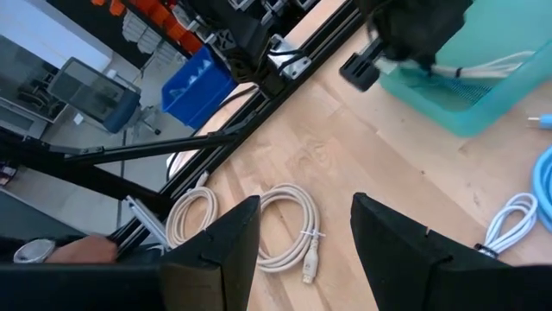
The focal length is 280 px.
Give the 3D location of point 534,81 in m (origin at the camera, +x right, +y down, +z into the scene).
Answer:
(0.276, -0.081, 0.295)

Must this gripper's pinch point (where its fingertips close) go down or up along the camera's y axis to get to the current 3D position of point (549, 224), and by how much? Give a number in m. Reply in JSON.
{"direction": "down", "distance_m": 0.041}

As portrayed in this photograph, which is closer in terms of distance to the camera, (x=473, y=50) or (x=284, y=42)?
(x=473, y=50)

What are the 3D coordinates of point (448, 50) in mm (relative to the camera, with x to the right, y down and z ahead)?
(245, -153, 393)

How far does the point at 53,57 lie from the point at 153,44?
2.867 meters

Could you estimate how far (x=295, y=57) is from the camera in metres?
0.561

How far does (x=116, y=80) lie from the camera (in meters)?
3.182

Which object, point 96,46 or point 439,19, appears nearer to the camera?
point 439,19

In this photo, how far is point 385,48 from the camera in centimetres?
33.4

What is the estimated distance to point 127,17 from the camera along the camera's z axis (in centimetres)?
239.5

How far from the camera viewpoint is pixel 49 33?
403.9 centimetres

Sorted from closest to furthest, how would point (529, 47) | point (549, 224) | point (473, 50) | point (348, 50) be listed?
point (549, 224) < point (529, 47) < point (473, 50) < point (348, 50)

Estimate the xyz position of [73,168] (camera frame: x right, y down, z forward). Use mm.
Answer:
(-365, 20, 492)

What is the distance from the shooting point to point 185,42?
2.544 meters

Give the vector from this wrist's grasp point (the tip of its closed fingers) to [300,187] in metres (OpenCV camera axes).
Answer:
(0.025, 0.028, 0.318)

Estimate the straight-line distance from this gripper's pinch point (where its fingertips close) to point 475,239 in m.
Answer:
0.263

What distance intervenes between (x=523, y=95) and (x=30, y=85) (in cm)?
578.6

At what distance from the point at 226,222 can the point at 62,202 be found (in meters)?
4.825

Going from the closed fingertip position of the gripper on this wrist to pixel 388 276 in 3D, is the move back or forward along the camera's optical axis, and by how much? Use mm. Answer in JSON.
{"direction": "back", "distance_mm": 33}

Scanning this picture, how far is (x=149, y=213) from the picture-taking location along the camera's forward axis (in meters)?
0.577

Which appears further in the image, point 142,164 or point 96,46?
point 96,46

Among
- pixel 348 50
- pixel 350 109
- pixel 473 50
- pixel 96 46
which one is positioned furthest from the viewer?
pixel 96 46

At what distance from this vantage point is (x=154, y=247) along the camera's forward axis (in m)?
0.623

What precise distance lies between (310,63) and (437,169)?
0.319m

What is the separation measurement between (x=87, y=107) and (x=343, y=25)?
3.334 metres

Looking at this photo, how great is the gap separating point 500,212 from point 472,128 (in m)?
0.098

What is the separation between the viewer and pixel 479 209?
0.941 feet
